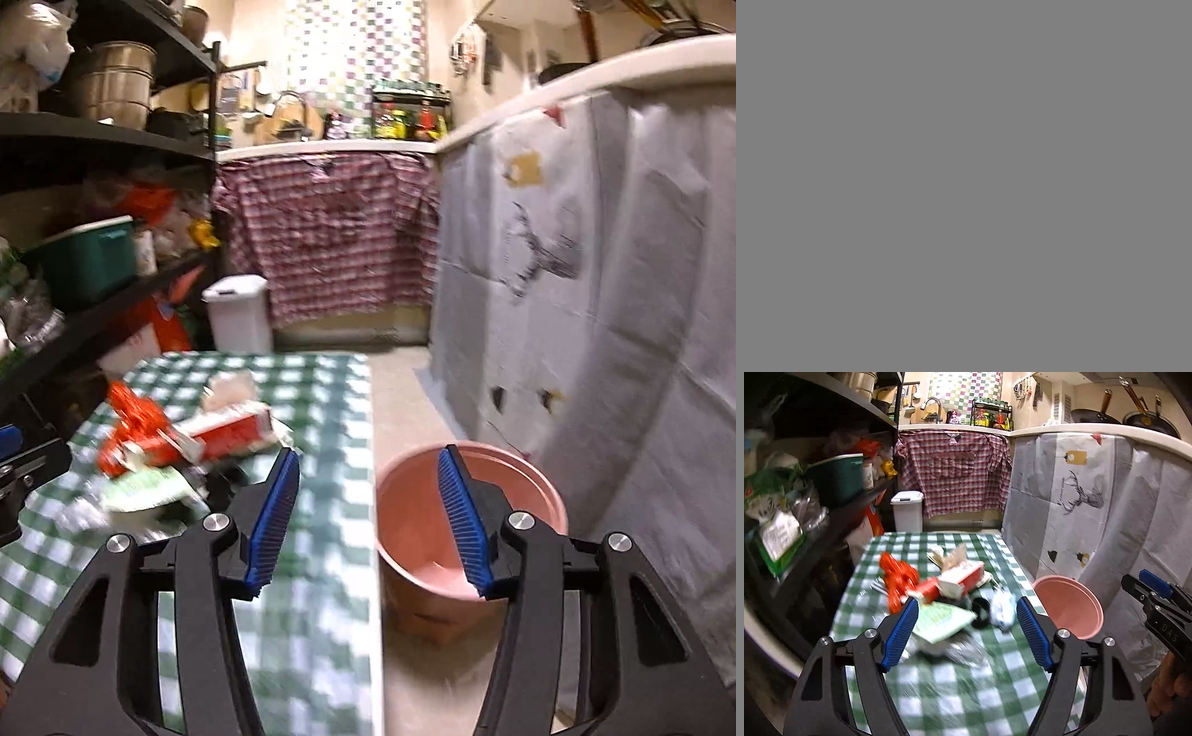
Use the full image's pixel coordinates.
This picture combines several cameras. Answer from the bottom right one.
(1) Which is the more faraway one, the point at (x=827, y=490) or the checked table at (x=968, y=689)?
Solution: the point at (x=827, y=490)
(2) What's the depth of the point at (x=1023, y=652) in this frame?
Solution: roughly 266mm
(3) Distance of the point at (x=949, y=652) from the lens?
Solution: roughly 245mm
(4) distance from camera to the point at (x=968, y=512)?
Solution: roughly 1355mm
(5) From the camera, how far is the point at (x=880, y=588)?
Solution: roughly 373mm
(6) what depth is the point at (x=920, y=450) at
Solution: roughly 984mm
(7) distance camera the point at (x=897, y=490)
Solution: roughly 1100mm
